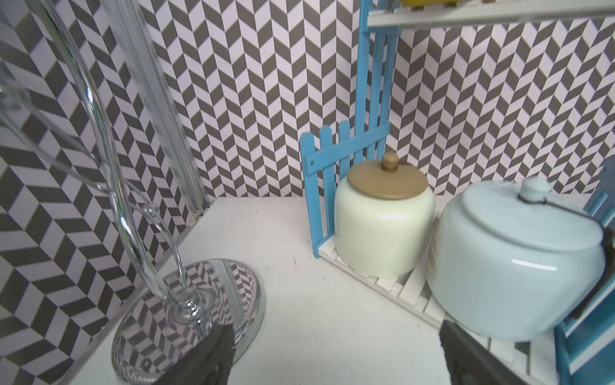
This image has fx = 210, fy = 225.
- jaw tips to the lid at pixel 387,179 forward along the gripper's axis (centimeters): 18.5
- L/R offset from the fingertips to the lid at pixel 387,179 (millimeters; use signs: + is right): 78
